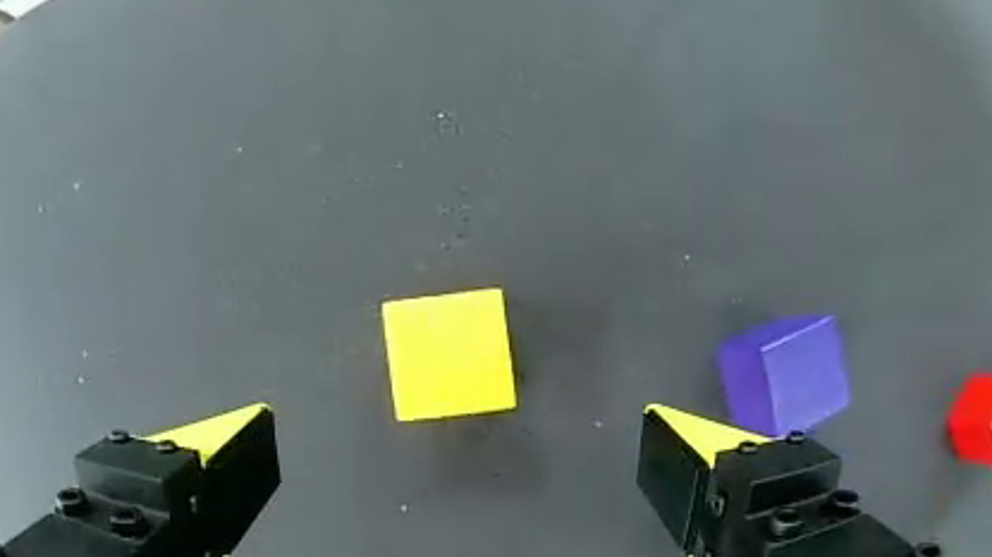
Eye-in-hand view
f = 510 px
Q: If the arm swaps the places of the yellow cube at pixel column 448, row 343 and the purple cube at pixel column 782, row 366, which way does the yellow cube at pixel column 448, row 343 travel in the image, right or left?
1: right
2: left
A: 1
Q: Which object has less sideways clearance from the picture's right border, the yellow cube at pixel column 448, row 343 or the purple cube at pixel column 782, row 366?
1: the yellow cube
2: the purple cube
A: 2
